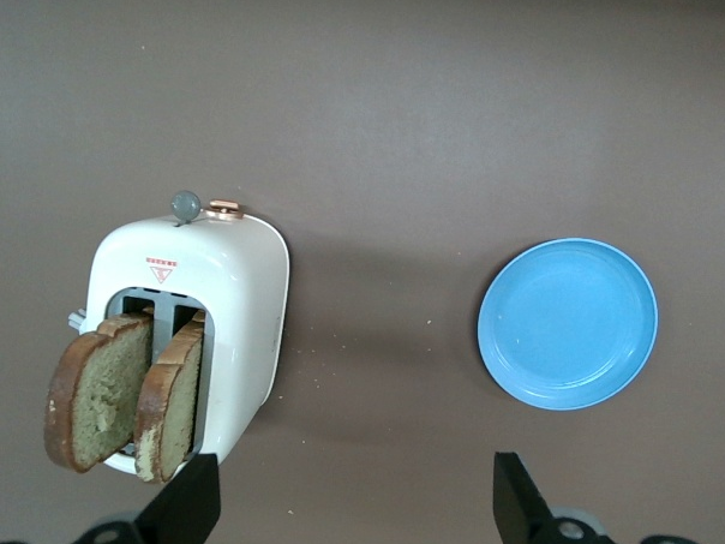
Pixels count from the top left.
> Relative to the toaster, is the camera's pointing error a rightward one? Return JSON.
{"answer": "yes"}
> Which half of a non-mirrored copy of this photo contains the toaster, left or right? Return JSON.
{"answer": "left"}
